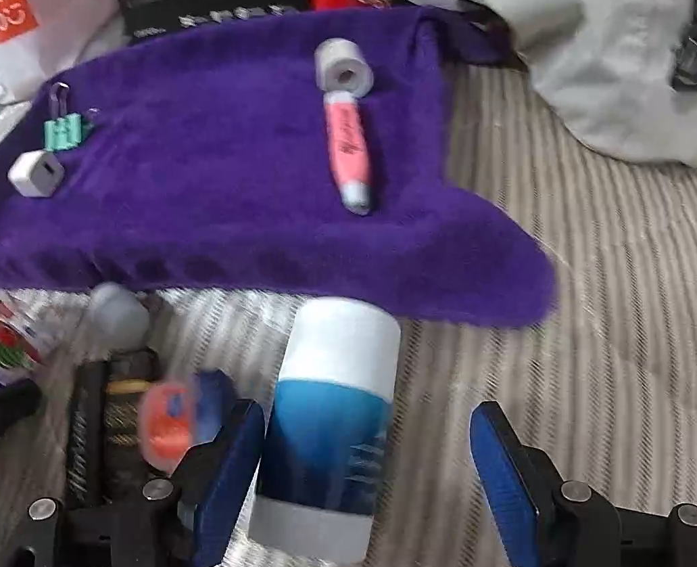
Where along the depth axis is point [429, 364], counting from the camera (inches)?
Around 6 in.
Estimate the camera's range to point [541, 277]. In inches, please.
6 in or so.
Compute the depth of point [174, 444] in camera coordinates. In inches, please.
Looks like 5 in.
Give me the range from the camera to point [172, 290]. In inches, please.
Roughly 7 in.
